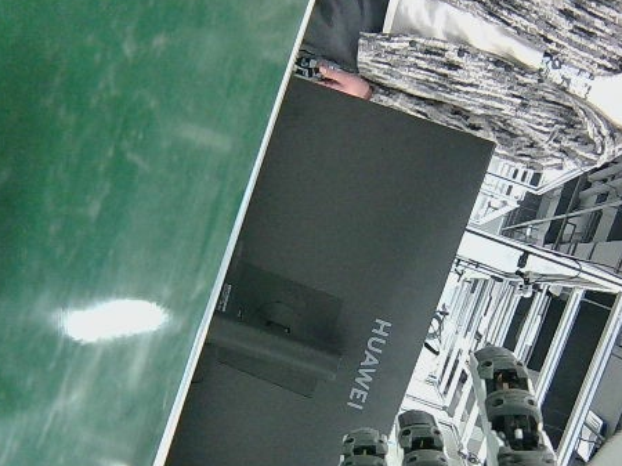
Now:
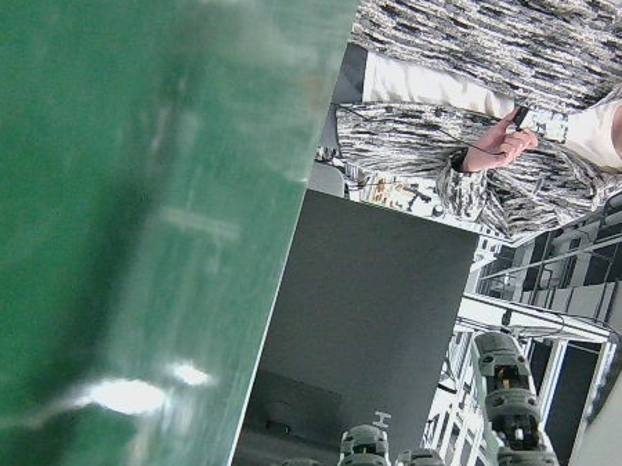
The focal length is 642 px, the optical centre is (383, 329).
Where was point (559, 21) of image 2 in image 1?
out of view
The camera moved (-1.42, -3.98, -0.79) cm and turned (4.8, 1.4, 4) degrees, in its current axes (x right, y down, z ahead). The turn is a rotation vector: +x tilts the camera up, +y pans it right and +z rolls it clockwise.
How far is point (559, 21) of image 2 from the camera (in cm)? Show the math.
Match in image 1: out of view, so can't triangulate
Estimated depth ≈ 121.5 cm
